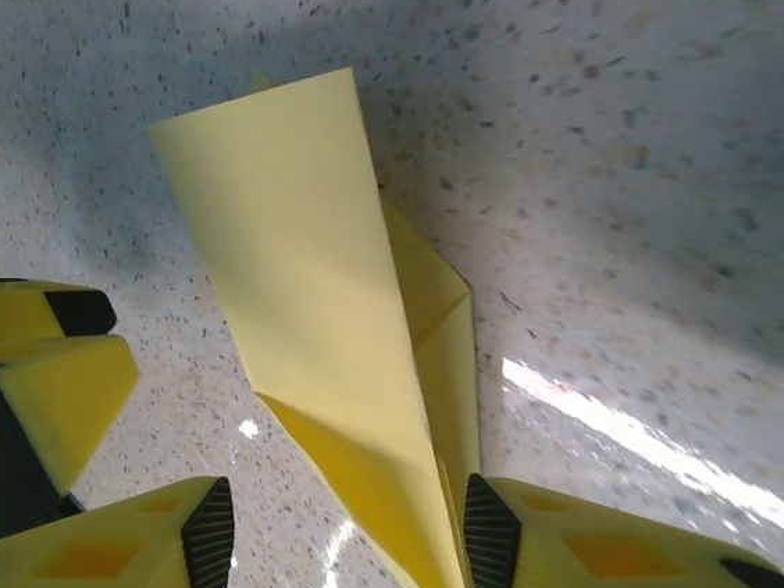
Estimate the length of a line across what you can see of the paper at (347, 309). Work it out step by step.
Real size: about 13.7 cm
Opposite edges: (252, 95), (469, 584)
Size in the image = sqrt((469 - 252)^2 + (584 - 95)^2) = 535 px
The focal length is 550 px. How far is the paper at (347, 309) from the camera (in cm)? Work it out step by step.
Depth = focal length * real size / size in the image = 550 * 13.7 / 535 = 14.1 cm
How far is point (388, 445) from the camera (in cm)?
14.8
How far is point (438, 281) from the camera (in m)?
0.146
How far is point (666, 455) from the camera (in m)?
0.122
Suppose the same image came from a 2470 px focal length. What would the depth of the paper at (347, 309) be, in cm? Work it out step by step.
Depth = focal length * real size / size in the image = 2470 * 13.7 / 535 = 63.3 cm
